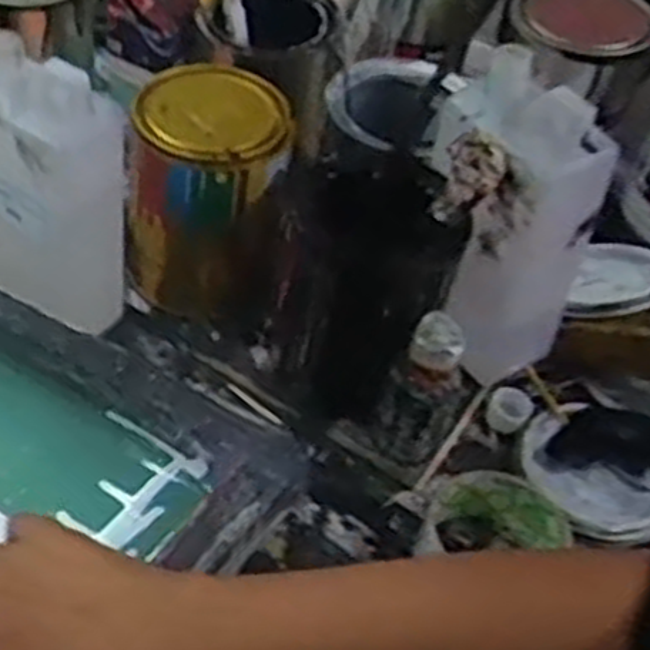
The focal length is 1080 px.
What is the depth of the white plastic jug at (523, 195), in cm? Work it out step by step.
Endpoints: (565, 87), (466, 371)
Real size ≈ 19.5 cm
Apparent size = √((565 - 466)² + (371 - 87)²) = 301 px
Distance from the camera = focal length · real size / apparent size = 1080 · 19.5 / 301 = 70.0 cm
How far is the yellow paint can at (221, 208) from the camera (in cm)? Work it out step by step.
Endpoints: (211, 63), (201, 321)
Real size ≈ 18.6 cm
Apparent size = √((211 - 201)² + (321 - 63)²) = 258 px
Distance from the camera = focal length · real size / apparent size = 1080 · 18.6 / 258 = 77.9 cm
